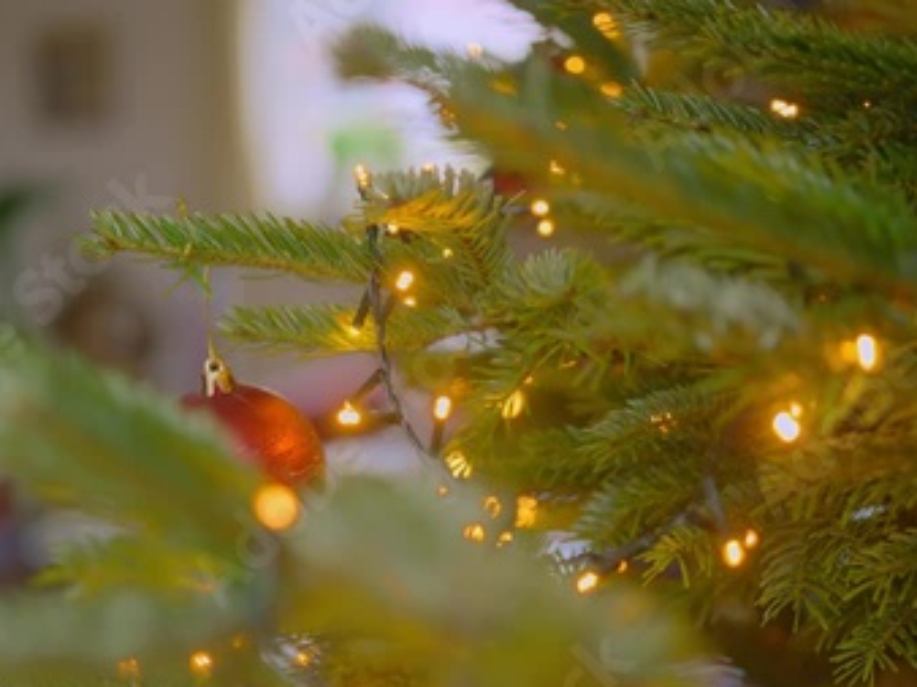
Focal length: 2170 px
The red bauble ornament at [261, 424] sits 852 mm from the camera.
